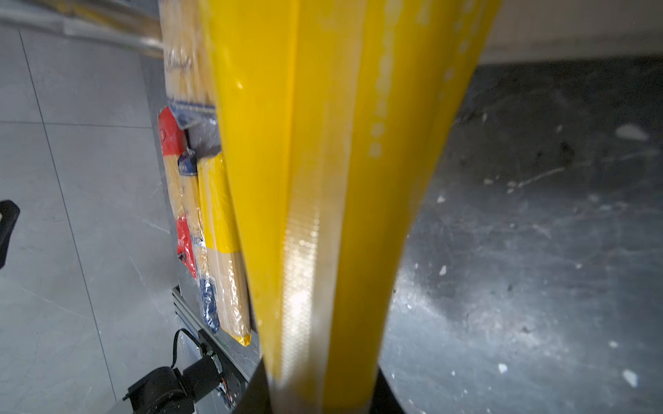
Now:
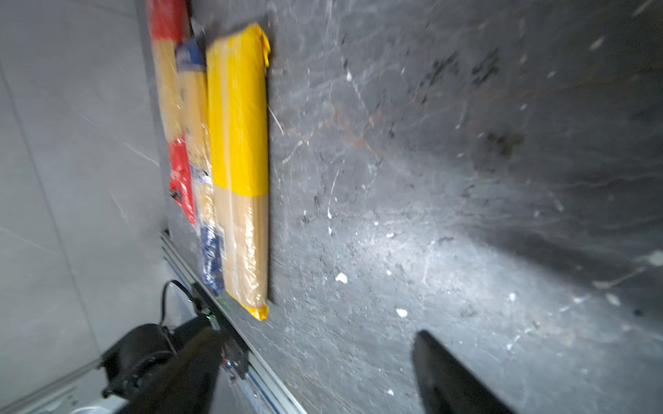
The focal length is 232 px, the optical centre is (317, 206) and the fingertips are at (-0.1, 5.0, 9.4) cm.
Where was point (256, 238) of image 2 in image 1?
[236, 281]
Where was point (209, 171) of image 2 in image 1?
[203, 238]
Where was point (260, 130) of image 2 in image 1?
[230, 210]
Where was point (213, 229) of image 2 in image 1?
[208, 280]
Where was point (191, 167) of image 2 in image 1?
[191, 236]
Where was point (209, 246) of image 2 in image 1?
[207, 293]
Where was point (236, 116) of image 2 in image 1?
[215, 203]
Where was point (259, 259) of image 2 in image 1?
[240, 297]
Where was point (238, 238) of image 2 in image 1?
[224, 284]
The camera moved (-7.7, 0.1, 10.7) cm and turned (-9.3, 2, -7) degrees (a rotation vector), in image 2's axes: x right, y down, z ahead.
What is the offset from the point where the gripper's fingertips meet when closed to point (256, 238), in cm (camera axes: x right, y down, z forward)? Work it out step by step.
In image 1: (236, 281)
Lens distortion: small
Corrected for the turn = (236, 281) rotated by (9.3, -2, 7) degrees = (224, 231)
Shift in x = 224 - 256 = -32 px
Pixels from centre = 224 - 317 = -93 px
Depth = (focal length * move right - pixels from centre * move ahead) / shift = (232 * (-7.7) - (-93) * 10.7) / (-32) = (-1786.4 - (-995.1)) / (-32) = -791.3 / (-32) = 24.7 cm
Right of the camera: about -6.6 cm
Down from the camera: about 3.1 cm
From the fingertips = (right, down, depth) - fingertips = (-6.6, 3.1, 24.7) - (-0.1, 5.0, 9.4) = (-6.5, -1.9, 15.3) cm
Between the fingers? no
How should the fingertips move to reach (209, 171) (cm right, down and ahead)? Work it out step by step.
In image 1: (203, 238)
Lens distortion: small
Corrected for the turn = (203, 238) rotated by (9.3, -2, 7) degrees = (192, 186)
Shift in x = 192 - 209 = -17 px
Pixels from centre = 192 - 317 = -125 px
Depth = (focal length * move right - pixels from centre * move ahead) / shift = (232 * (-7.7) - (-125) * 10.7) / (-17) = (-1786.4 - (-1337.5)) / (-17) = -448.9 / (-17) = 26.4 cm
Right of the camera: about -12.4 cm
Down from the camera: about -3.8 cm
From the fingertips = (right, down, depth) - fingertips = (-12.4, -3.8, 26.4) - (-0.1, 5.0, 9.4) = (-12.3, -8.8, 17.0) cm
Between the fingers? no
